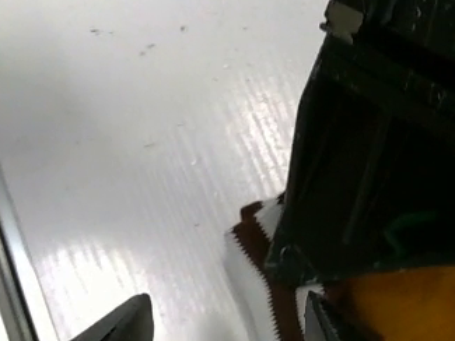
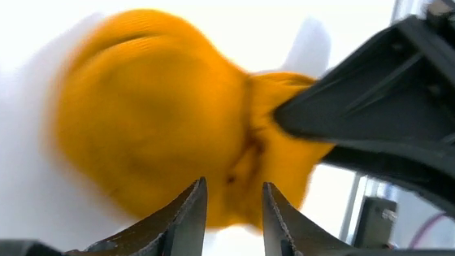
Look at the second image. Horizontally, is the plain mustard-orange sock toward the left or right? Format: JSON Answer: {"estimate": "left"}
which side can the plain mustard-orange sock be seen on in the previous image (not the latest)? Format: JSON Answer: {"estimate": "right"}
